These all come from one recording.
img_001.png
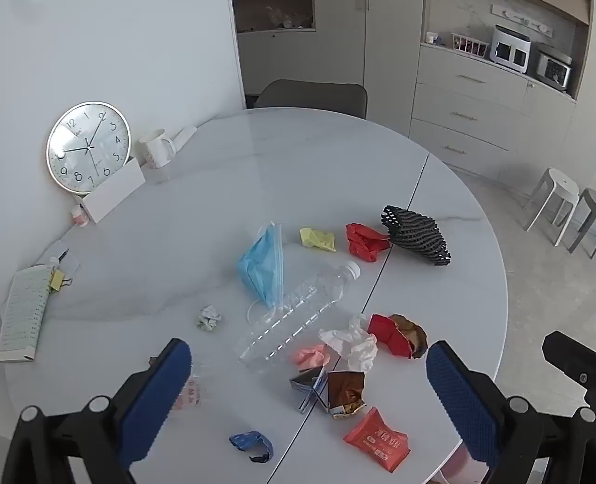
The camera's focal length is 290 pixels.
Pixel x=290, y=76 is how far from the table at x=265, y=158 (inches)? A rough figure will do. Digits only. 74
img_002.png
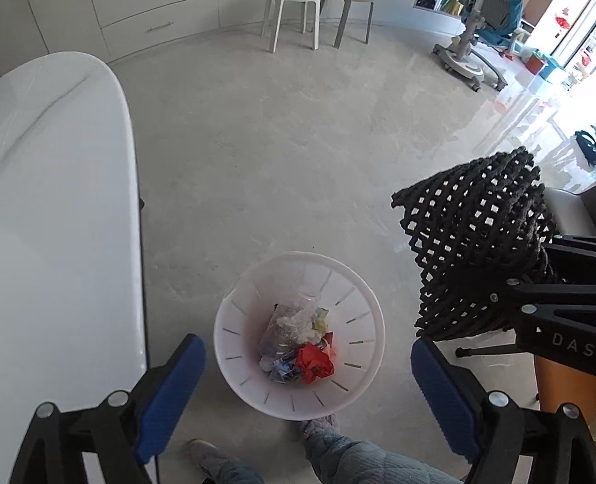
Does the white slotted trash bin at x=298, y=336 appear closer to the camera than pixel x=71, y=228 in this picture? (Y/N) N
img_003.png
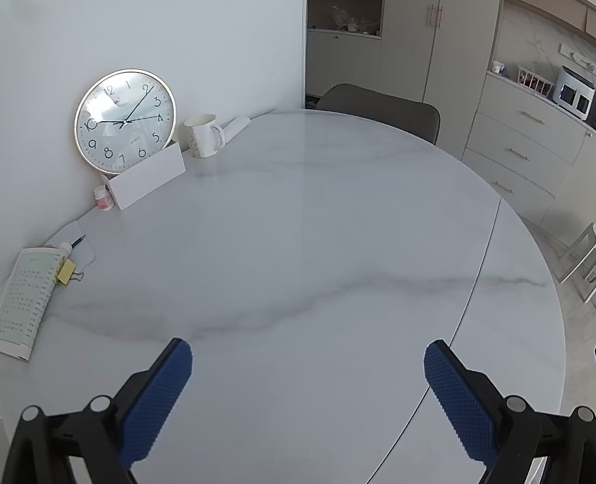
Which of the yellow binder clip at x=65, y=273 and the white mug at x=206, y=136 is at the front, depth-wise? yellow binder clip
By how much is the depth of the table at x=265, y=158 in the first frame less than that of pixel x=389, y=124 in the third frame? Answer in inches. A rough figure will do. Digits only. 6
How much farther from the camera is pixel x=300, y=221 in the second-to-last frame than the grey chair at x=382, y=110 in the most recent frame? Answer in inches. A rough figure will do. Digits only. 6
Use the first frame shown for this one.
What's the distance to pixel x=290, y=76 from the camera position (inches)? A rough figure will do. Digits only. 86
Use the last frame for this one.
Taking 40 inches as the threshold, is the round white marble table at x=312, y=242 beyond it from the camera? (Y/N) N
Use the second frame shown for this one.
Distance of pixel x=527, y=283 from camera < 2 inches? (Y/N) N
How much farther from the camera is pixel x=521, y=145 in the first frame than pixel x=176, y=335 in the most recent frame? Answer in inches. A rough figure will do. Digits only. 47
